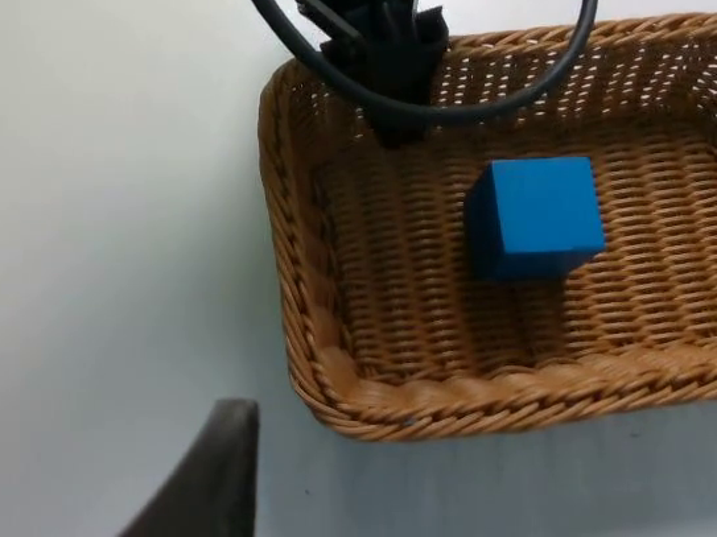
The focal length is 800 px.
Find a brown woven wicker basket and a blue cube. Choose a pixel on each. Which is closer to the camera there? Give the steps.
Brown woven wicker basket: at (400, 410), depth ≈ 35.4 cm
Blue cube: at (535, 219), depth ≈ 39.3 cm
Compare the depths: 35.4 < 39.3
Closer to the camera: brown woven wicker basket
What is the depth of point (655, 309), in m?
0.442
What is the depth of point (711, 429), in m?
0.433
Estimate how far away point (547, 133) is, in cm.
46.9
